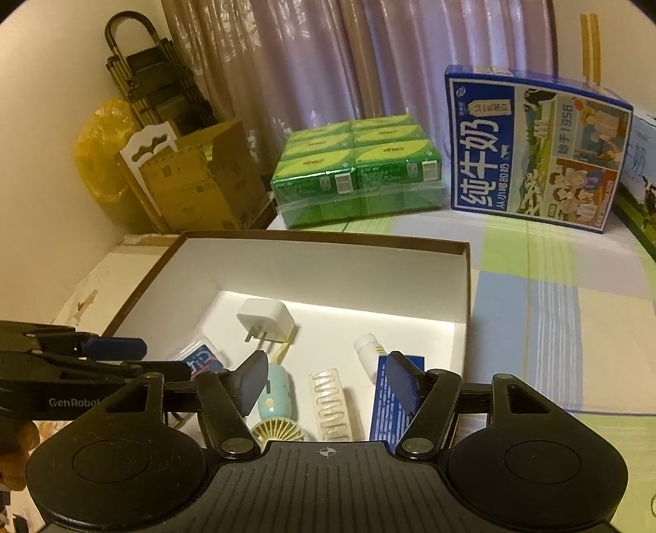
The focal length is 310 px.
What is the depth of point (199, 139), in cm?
102.0
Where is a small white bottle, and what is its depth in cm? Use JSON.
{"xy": [367, 355], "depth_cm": 30.5}
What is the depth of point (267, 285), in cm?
39.1
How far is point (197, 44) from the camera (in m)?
1.215
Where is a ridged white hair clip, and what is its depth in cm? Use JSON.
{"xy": [332, 406], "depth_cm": 24.8}
